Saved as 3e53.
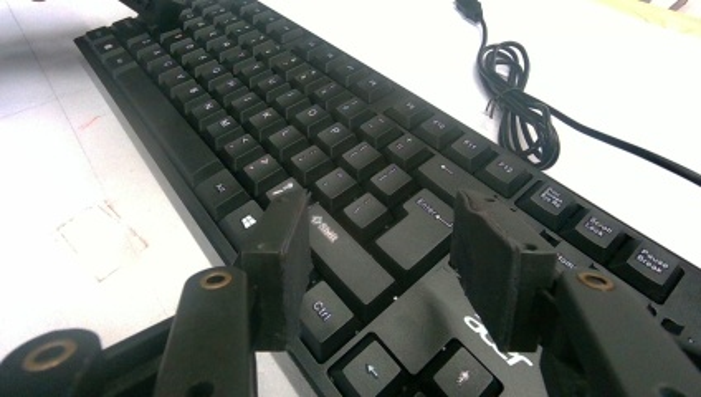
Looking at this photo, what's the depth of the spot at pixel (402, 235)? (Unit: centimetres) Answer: about 13.5 cm
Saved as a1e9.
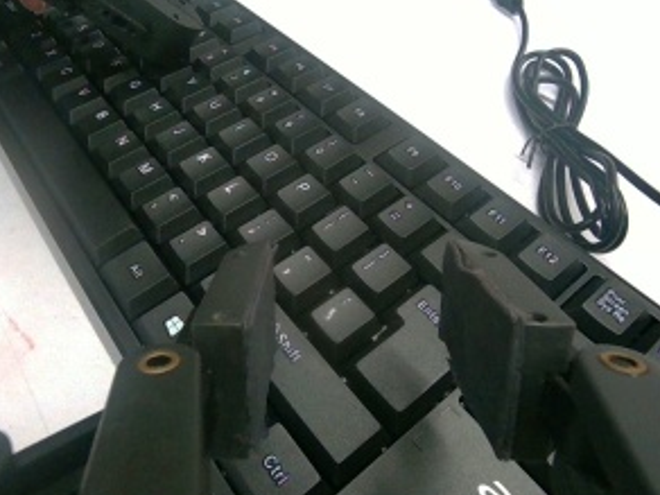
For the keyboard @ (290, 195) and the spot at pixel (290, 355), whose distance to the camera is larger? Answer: the keyboard @ (290, 195)
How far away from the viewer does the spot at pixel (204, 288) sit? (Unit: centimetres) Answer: about 14.2 cm
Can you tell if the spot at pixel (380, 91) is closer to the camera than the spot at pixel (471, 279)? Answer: no
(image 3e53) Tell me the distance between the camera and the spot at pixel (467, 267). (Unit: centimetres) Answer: about 9.1 cm
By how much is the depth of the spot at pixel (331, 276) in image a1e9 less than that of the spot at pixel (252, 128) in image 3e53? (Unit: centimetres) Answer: 3.5 cm
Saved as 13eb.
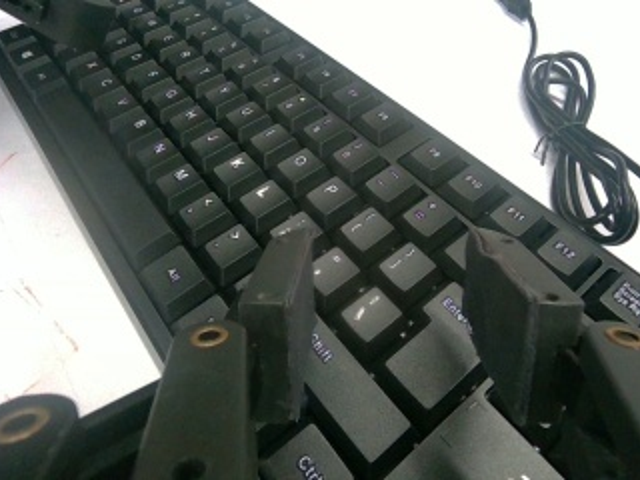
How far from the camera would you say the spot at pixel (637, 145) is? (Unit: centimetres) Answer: about 18.8 cm
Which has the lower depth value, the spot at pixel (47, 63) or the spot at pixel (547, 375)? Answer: the spot at pixel (547, 375)
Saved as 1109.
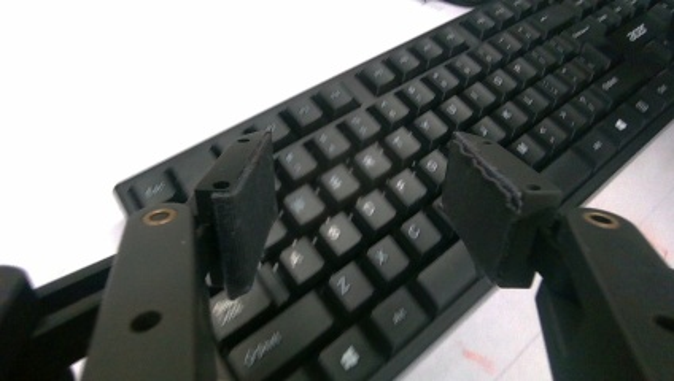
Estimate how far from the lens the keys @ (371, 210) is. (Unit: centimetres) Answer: about 14.6 cm
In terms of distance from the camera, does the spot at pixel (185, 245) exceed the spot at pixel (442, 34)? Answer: no
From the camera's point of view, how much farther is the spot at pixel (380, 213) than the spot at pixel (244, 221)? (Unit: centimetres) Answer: about 6.6 cm
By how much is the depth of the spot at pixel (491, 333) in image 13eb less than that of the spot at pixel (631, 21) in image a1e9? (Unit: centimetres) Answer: 19.1 cm
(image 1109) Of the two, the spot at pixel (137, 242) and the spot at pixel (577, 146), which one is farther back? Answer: the spot at pixel (577, 146)
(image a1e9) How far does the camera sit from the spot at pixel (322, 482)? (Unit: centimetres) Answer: about 11.3 cm
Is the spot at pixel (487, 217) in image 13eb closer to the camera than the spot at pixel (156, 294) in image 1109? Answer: no
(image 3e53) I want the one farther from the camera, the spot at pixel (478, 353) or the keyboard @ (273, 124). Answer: the keyboard @ (273, 124)
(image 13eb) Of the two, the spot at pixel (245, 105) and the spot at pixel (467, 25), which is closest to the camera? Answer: the spot at pixel (245, 105)
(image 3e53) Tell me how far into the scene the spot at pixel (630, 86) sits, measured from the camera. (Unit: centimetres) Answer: about 23.2 cm
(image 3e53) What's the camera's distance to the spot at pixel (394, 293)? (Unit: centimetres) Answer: about 12.6 cm
